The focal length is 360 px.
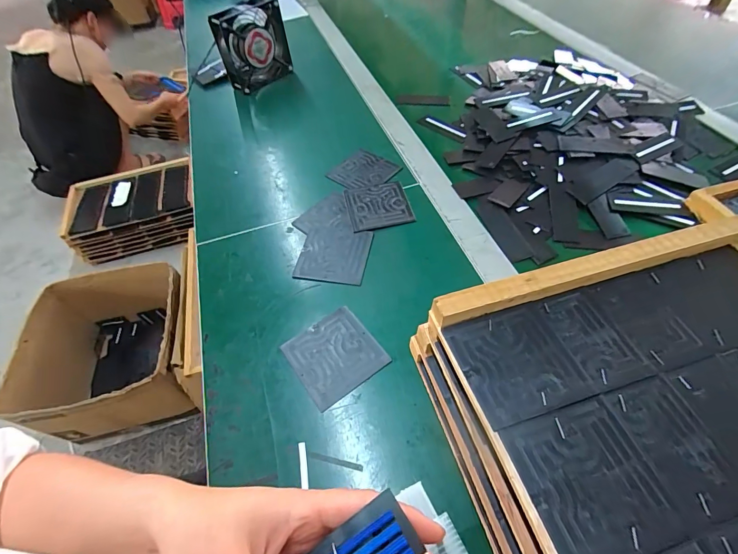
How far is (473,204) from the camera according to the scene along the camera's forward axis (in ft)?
1.54

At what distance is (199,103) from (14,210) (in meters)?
1.49

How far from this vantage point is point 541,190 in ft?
1.56

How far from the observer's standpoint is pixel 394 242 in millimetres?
431

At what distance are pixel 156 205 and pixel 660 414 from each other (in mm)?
1515

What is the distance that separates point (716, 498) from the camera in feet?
0.68

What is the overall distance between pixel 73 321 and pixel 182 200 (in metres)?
0.53

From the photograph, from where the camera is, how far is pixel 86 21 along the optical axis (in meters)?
1.41

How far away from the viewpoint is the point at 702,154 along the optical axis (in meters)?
0.51

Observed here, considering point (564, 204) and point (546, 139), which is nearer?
point (564, 204)

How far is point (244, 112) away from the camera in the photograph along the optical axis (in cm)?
66.3

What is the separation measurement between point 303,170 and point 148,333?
96.4 cm

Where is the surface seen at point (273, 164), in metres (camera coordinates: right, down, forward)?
(-0.143, -0.168, 0.544)

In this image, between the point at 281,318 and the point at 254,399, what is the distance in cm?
8.7

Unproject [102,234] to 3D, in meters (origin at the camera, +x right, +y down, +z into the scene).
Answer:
(-0.964, -0.152, 1.312)

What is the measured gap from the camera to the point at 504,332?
27.6cm

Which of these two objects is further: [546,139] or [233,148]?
[233,148]

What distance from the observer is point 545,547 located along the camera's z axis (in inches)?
7.73

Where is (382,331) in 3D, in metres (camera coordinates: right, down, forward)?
(0.014, 0.055, 0.365)

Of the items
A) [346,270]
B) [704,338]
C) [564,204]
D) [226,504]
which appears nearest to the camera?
[226,504]

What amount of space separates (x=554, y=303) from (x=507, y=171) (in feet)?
0.88

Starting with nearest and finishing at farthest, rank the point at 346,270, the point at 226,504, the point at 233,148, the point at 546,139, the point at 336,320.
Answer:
1. the point at 226,504
2. the point at 336,320
3. the point at 346,270
4. the point at 546,139
5. the point at 233,148

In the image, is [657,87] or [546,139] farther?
[657,87]
